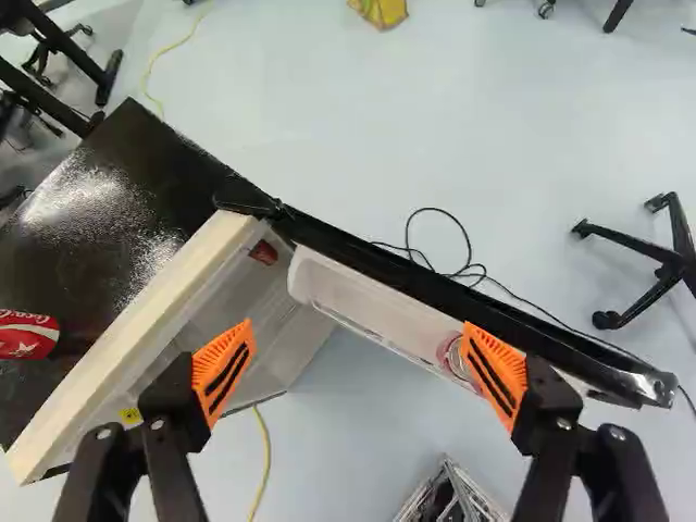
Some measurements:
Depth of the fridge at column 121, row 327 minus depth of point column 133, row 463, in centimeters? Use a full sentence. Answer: The fridge at column 121, row 327 is farther from the camera than point column 133, row 463 by 22.2 centimeters.
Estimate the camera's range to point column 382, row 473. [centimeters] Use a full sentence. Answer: In this image, the depth of point column 382, row 473 is roughly 91.9 centimeters.
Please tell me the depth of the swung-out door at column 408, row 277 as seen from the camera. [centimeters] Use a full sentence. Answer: The estimated depth of the swung-out door at column 408, row 277 from the camera is 29.6 centimeters.
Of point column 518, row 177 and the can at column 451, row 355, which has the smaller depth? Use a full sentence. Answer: Weighing point column 518, row 177 against the can at column 451, row 355 for camera distance, the nearer is the can at column 451, row 355.
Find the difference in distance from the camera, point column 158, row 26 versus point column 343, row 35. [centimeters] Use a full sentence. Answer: How much farther point column 158, row 26 is than point column 343, row 35 from the camera: 37.2 centimeters.
